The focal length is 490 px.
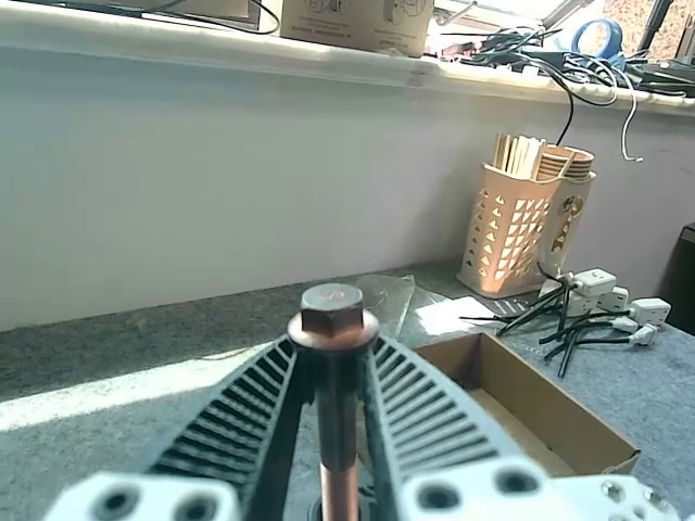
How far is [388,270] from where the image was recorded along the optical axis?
0.68 m

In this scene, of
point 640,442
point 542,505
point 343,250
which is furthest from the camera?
point 343,250

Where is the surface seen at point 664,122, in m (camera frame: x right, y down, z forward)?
(0.580, -0.254, 0.901)

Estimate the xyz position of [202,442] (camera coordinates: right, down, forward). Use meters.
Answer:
(-0.027, 0.033, 0.090)

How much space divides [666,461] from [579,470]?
0.308 ft

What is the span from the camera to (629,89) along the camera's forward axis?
0.78m

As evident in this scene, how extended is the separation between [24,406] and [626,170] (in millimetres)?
952

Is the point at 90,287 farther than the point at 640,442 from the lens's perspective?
Yes

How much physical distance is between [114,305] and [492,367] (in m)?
0.37

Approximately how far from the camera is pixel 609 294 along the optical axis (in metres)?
0.64

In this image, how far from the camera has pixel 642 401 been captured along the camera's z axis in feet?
1.55

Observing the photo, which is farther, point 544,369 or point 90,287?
point 544,369

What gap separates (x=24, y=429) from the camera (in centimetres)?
34.1

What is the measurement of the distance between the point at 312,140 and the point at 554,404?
1.144 feet

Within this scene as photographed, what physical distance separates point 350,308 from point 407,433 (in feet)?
0.10

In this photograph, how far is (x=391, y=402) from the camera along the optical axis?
99mm

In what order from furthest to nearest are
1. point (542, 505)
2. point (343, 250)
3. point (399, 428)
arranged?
point (343, 250) > point (399, 428) > point (542, 505)

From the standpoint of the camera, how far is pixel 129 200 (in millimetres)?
455

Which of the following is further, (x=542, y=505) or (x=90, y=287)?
(x=90, y=287)

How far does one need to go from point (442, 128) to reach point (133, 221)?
388 mm

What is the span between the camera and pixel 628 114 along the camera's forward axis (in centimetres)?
81.9

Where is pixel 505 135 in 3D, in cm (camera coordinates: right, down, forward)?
(20.7, -16.4, 64.5)

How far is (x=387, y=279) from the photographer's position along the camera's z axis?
57.3cm
